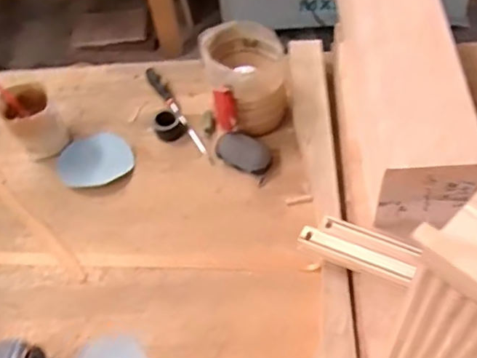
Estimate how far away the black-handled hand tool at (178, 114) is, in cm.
91.7
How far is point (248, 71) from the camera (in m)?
0.802
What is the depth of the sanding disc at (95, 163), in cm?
85.8
